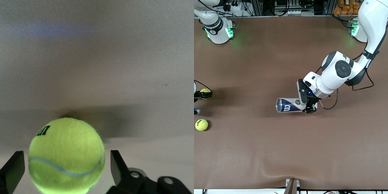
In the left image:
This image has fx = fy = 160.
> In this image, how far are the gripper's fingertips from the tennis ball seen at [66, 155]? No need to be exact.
0.05 m.
